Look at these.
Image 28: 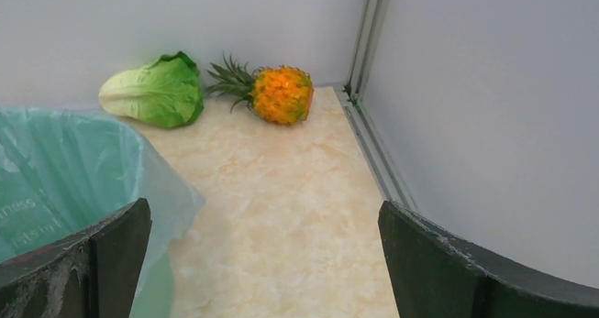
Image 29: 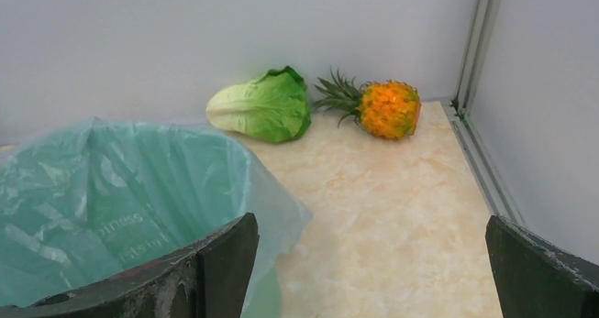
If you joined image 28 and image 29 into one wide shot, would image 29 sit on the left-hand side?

yes

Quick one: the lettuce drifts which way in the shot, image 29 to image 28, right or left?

left

